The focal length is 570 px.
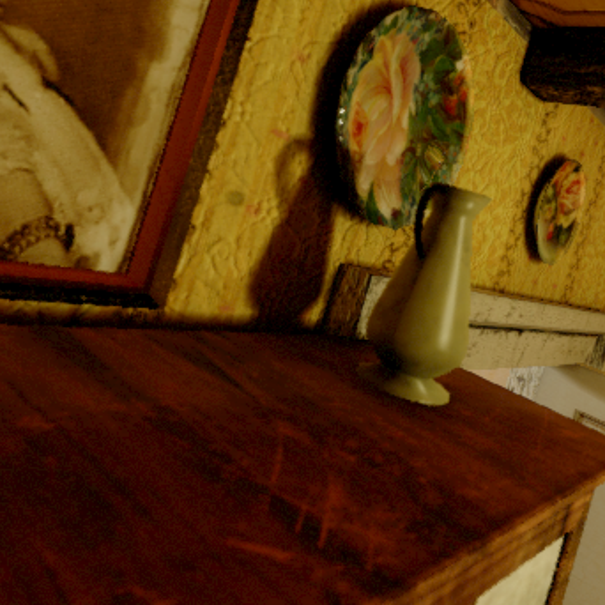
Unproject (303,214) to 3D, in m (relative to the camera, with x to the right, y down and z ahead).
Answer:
(0.00, -0.14, 0.88)

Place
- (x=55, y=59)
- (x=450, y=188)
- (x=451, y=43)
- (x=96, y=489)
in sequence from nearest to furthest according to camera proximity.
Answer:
(x=96, y=489) → (x=55, y=59) → (x=450, y=188) → (x=451, y=43)

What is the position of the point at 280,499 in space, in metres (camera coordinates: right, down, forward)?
(-0.01, 0.13, 0.41)

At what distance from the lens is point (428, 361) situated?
0.70 meters

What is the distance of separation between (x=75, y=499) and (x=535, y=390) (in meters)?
1.93

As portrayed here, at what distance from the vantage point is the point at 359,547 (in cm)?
38

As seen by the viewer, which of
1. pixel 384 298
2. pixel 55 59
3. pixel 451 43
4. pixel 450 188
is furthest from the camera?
pixel 451 43

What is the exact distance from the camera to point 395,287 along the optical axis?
2.36 feet

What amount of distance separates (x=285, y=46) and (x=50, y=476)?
60 cm

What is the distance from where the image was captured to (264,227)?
83 cm

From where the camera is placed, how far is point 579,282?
1807mm

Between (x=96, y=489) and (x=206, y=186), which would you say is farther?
(x=206, y=186)

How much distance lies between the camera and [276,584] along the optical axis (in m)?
0.33

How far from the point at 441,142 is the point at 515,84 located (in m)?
0.33

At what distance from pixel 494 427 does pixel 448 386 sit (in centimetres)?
13

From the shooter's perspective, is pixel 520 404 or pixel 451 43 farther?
pixel 451 43

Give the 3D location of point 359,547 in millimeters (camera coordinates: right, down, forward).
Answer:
(39, 149, 383)

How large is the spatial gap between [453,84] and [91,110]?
2.13 ft

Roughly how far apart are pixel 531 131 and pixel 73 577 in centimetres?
131

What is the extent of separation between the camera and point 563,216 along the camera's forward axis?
5.05 ft

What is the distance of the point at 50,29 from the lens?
1.82ft

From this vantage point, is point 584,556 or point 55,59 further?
point 584,556

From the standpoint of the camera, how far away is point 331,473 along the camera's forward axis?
18.5 inches
